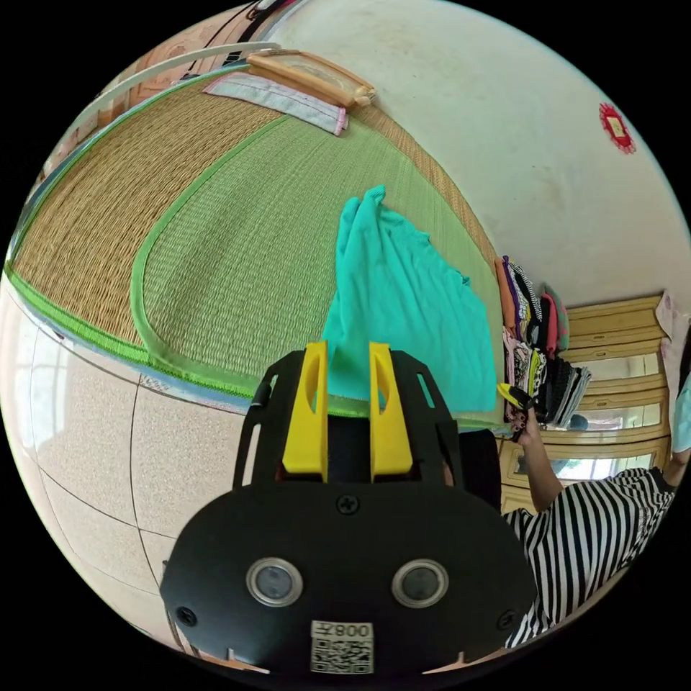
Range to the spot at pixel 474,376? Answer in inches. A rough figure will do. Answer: 26
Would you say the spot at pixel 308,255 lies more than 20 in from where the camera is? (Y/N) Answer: N
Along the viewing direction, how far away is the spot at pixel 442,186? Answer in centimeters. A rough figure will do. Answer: 78
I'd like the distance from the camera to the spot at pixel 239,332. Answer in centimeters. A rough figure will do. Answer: 25
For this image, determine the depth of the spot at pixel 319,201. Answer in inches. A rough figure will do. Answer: 14
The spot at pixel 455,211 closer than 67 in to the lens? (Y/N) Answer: Y
